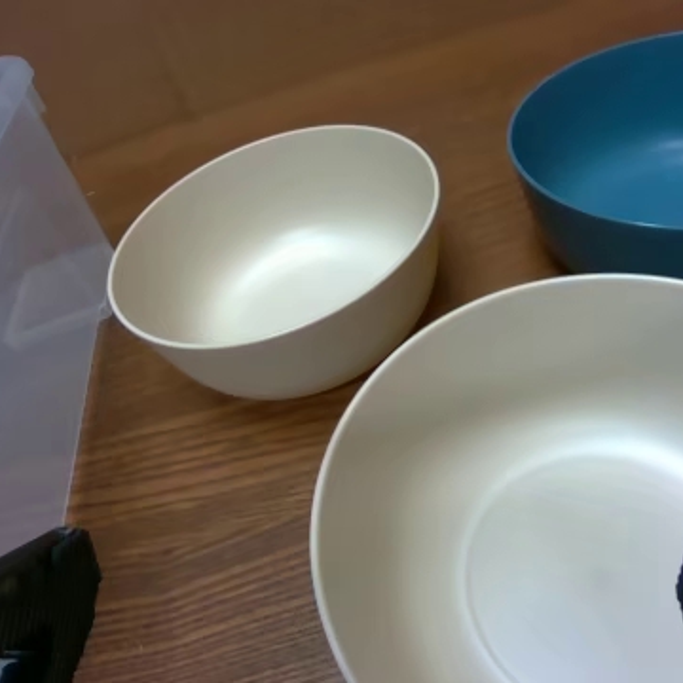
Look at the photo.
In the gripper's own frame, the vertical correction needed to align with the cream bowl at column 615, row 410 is 2.2 inches down.
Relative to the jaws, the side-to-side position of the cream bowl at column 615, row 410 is 3.6 inches right.
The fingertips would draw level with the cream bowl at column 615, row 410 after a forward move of 5.5 inches.
